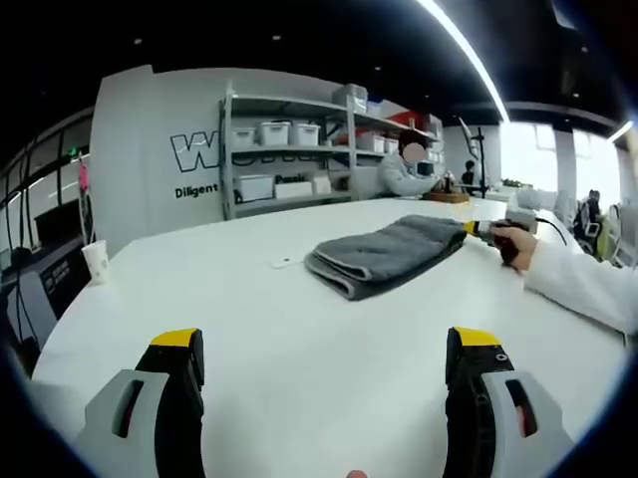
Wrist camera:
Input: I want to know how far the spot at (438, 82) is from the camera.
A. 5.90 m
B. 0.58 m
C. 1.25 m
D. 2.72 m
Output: D
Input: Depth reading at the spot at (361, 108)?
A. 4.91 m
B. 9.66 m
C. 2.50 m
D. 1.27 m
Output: C
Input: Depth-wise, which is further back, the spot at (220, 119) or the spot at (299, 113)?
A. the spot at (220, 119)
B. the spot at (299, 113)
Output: B
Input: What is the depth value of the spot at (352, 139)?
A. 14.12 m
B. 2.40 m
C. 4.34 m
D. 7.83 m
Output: B
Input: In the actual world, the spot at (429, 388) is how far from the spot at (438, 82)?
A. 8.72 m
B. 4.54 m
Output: B
